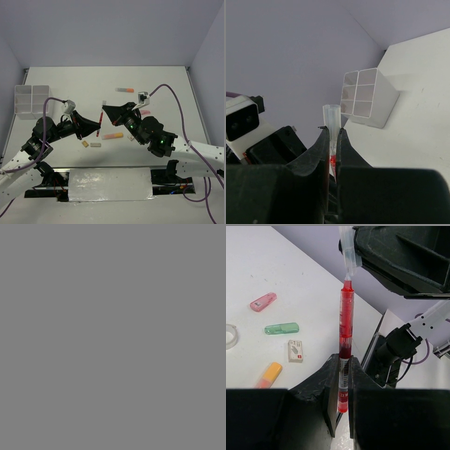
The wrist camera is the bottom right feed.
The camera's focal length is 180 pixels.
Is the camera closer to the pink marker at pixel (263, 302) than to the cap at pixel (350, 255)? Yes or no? No.
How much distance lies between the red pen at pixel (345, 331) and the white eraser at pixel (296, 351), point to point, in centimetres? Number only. 33.2
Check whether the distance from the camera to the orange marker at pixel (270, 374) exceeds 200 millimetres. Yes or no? Yes.
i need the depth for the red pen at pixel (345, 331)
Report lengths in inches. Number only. 5.0
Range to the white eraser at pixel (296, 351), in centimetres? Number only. 44.1
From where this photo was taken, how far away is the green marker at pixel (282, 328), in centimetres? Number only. 46.6
